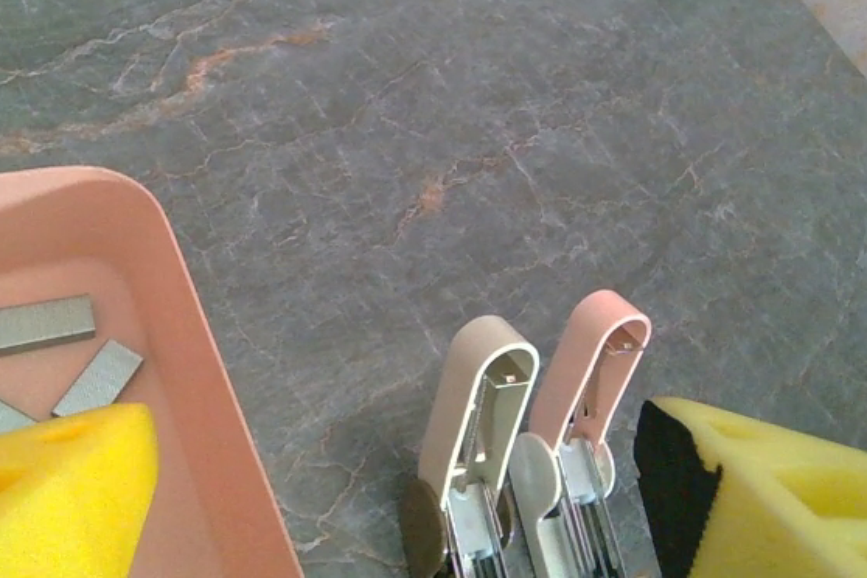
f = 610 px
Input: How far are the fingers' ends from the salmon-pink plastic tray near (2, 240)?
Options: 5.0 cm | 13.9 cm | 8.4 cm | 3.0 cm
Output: 13.9 cm
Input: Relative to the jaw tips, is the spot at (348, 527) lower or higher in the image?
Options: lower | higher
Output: lower
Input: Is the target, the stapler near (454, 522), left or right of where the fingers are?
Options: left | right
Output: right
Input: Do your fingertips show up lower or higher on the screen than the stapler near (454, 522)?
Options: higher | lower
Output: higher
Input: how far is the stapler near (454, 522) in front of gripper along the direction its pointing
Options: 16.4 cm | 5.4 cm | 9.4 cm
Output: 5.4 cm
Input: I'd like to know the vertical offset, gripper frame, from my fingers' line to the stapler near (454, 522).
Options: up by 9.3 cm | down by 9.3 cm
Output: down by 9.3 cm
